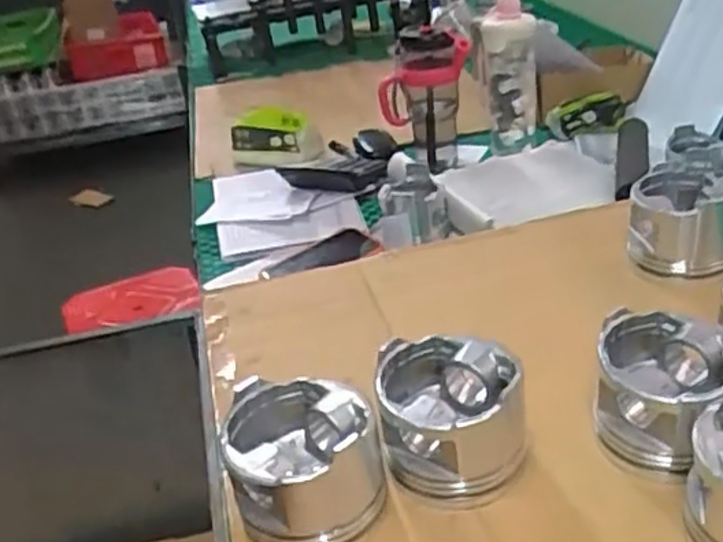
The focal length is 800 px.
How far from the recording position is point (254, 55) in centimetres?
228.7

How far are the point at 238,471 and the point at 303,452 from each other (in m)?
0.084

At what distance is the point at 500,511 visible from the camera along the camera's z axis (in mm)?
544

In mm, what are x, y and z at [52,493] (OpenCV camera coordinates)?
(-524, 380, 1394)

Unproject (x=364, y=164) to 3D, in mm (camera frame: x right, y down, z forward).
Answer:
(7, -164, 1252)

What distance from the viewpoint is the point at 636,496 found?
1.787 ft

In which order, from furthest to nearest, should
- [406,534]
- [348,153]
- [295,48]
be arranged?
[295,48] → [348,153] → [406,534]

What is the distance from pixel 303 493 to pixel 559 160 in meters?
0.928

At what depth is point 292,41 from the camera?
2.178 metres

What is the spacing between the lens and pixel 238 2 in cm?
276.8

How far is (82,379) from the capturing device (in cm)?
128.7

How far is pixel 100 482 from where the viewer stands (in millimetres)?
1391

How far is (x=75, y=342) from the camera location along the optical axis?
1234 mm

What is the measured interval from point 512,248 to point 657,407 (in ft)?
1.227

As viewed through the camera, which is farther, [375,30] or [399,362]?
[375,30]

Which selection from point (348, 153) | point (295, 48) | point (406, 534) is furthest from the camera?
point (295, 48)

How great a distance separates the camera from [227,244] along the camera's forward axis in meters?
1.187

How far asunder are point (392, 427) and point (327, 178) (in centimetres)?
69.0

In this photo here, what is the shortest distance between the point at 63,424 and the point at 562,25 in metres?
1.220

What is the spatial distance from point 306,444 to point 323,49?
1.725m

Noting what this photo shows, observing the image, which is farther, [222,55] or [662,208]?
[222,55]

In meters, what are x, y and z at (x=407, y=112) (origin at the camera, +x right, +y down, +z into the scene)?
(0.077, -0.260, 1.332)

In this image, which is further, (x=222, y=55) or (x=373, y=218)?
(x=222, y=55)
